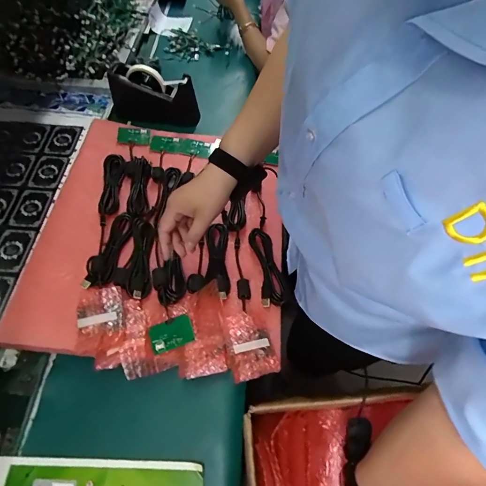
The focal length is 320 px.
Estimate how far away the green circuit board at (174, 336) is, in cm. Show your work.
Edges: (150, 342), (192, 326)
True size: about 7.1 cm
Apparent size = sqrt((192 - 150)^2 + (342 - 326)^2) = 45 px
Depth = focal length * true size / apparent size = 320 * 7.1 / 45 = 50.5 cm
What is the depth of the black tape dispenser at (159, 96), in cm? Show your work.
Edges: (110, 91), (196, 100)
True size: about 20.1 cm
Apparent size = sqrt((196 - 110)^2 + (100 - 91)^2) = 86 px
Depth = focal length * true size / apparent size = 320 * 20.1 / 86 = 74.8 cm
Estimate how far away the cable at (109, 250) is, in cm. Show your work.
Edges: (125, 212), (92, 287)
True size: about 14.3 cm
Apparent size = sqrt((125 - 92)^2 + (287 - 212)^2) = 82 px
Depth = focal length * true size / apparent size = 320 * 14.3 / 82 = 55.8 cm
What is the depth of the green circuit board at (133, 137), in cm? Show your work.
Edges: (117, 135), (150, 137)
True size: about 7.6 cm
Apparent size = sqrt((150 - 117)^2 + (137 - 135)^2) = 33 px
Depth = focal length * true size / apparent size = 320 * 7.6 / 33 = 73.7 cm
